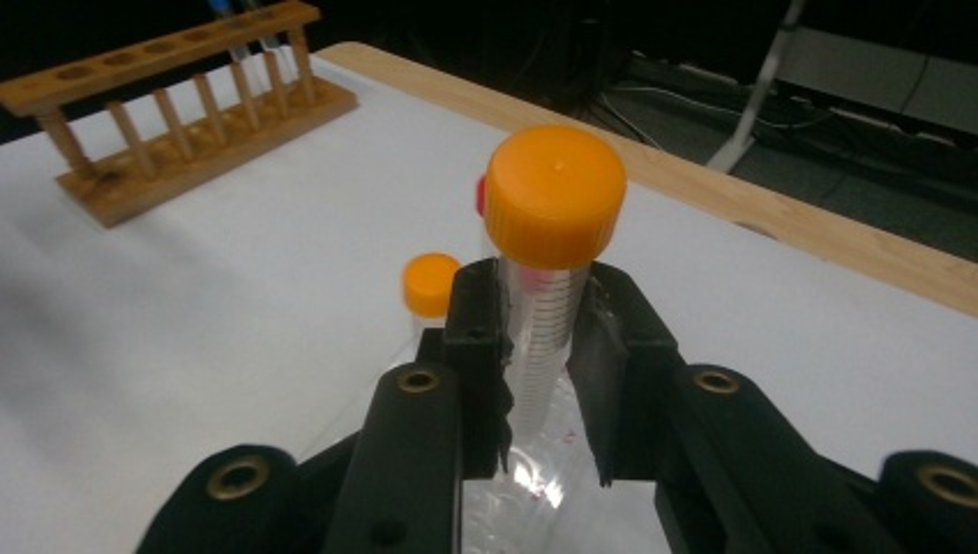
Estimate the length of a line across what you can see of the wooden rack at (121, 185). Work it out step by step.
True size: about 20.2 cm
Edge pixels: (63, 152), (305, 47)
Apparent size = sqrt((305 - 63)^2 + (152 - 47)^2) = 264 px
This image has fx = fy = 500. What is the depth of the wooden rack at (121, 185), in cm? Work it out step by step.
Depth = focal length * true size / apparent size = 500 * 20.2 / 264 = 38.3 cm
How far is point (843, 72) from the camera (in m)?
1.369
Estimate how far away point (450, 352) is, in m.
0.074
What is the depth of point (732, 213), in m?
0.421
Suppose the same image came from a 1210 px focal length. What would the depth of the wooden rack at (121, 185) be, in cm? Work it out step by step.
Depth = focal length * true size / apparent size = 1210 * 20.2 / 264 = 92.6 cm
